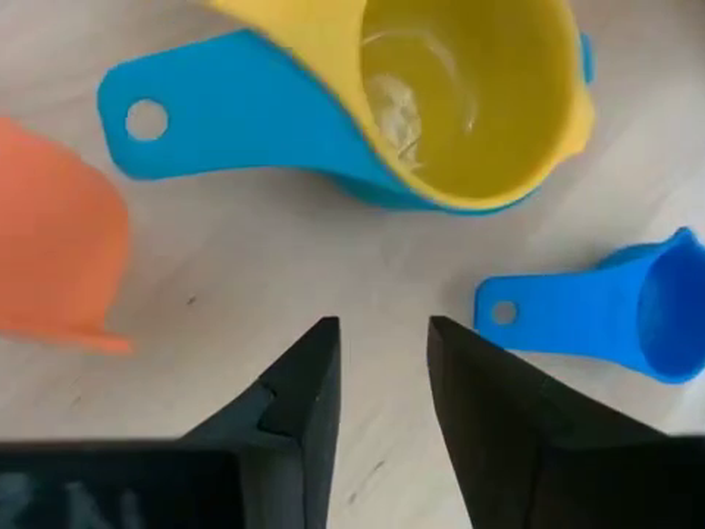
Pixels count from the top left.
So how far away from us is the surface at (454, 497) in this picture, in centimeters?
Maybe 21.8 cm.

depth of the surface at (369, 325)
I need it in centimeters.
19.6 cm, roughly.

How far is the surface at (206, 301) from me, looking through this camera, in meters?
I'd say 0.169 m.

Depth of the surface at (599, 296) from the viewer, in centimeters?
The surface at (599, 296) sits about 19.9 cm away.

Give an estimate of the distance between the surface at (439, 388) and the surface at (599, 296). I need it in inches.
About 5.2 in apart.

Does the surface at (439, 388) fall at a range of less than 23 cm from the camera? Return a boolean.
true

